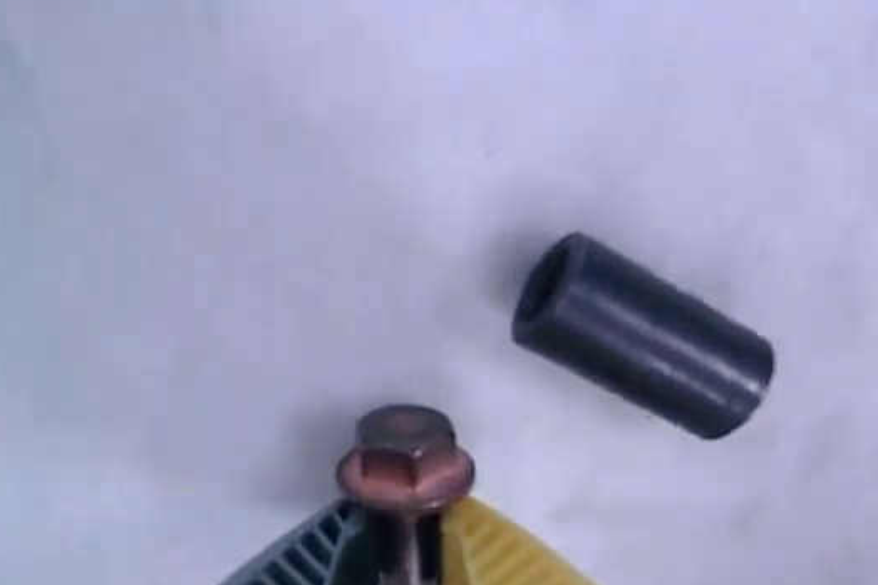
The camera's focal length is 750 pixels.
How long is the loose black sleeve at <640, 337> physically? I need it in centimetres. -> 4.0
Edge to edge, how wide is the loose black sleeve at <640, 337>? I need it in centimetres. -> 1.8
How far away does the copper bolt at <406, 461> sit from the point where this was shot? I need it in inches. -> 4.4
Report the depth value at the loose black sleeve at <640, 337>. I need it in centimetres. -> 11.1
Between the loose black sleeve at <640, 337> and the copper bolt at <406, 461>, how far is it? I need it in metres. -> 0.039
